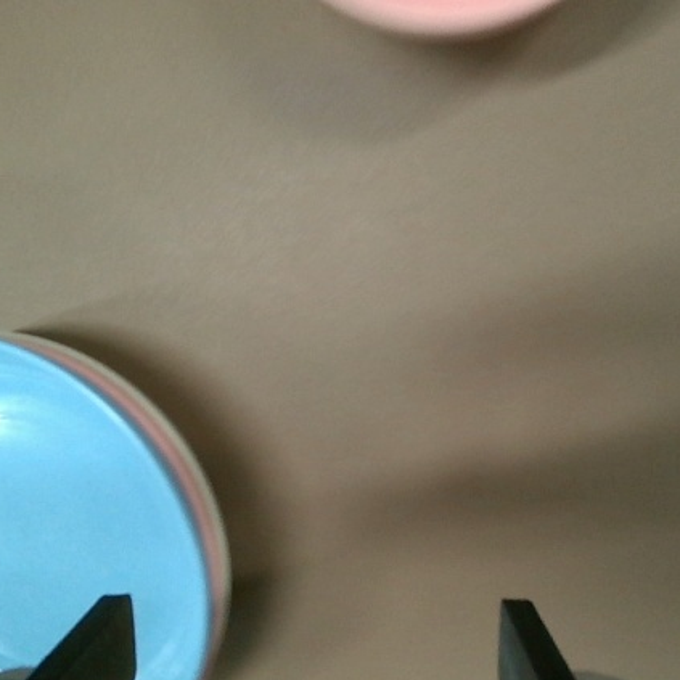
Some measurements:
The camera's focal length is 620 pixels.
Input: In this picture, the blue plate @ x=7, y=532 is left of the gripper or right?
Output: Going by the photo, left.
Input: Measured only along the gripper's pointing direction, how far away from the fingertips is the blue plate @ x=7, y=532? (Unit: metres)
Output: 0.119 m more.
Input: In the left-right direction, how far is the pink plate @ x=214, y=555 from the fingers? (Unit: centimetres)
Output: 4.8 cm left, approximately.
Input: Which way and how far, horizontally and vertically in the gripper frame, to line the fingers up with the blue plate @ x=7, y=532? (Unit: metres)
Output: Move 0.152 m left and 0.020 m down.
